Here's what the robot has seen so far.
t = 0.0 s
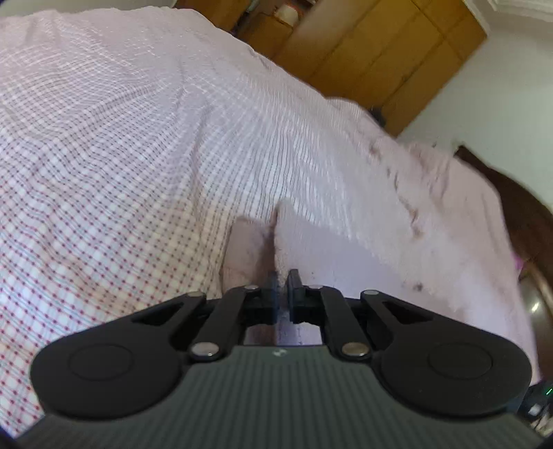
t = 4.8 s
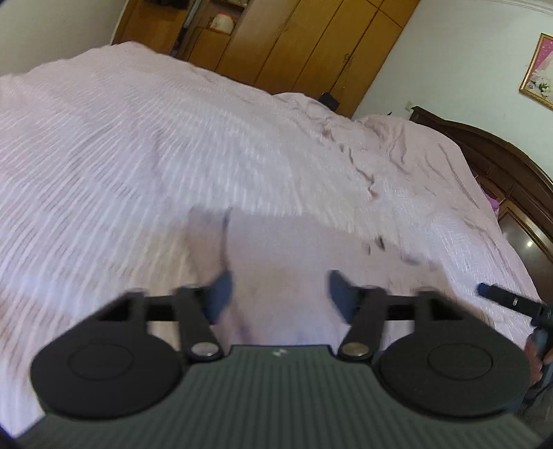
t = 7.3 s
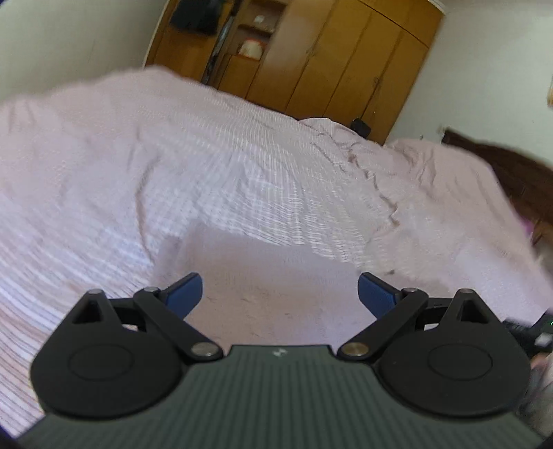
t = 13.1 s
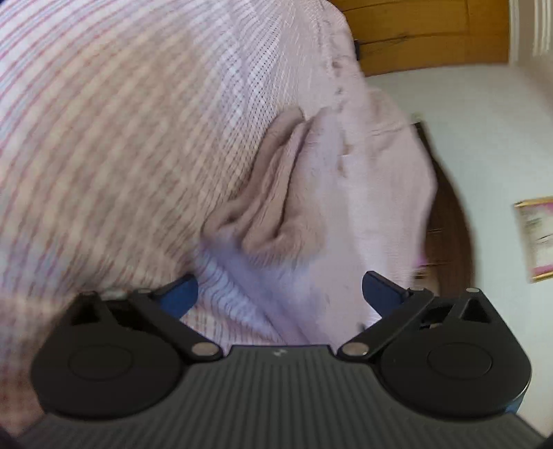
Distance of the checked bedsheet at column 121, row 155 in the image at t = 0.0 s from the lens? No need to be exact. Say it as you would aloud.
Seven inches.
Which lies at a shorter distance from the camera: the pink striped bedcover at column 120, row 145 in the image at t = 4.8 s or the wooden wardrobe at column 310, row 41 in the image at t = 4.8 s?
The pink striped bedcover.
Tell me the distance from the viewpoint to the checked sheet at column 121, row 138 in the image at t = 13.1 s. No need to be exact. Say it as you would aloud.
Four inches.
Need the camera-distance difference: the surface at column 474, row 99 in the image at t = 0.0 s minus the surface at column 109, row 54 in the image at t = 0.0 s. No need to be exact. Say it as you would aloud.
Sixty-nine inches.
